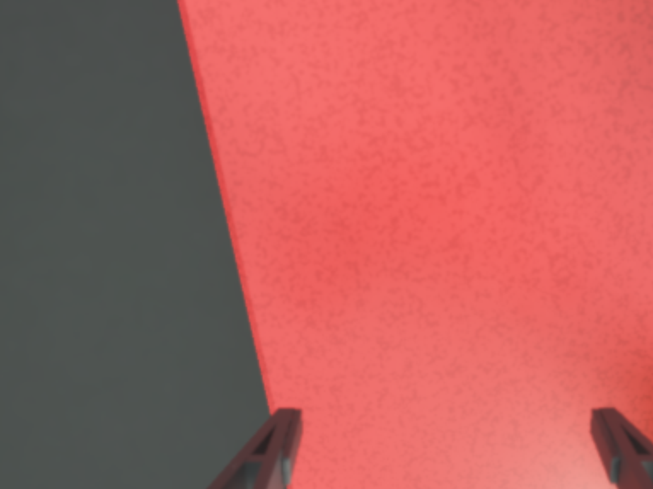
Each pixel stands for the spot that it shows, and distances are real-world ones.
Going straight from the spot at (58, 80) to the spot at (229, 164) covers 95.7 cm.
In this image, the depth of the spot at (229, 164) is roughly 19.7 cm.
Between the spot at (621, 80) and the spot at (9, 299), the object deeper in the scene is the spot at (9, 299).
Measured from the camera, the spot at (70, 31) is 106.7 cm away.
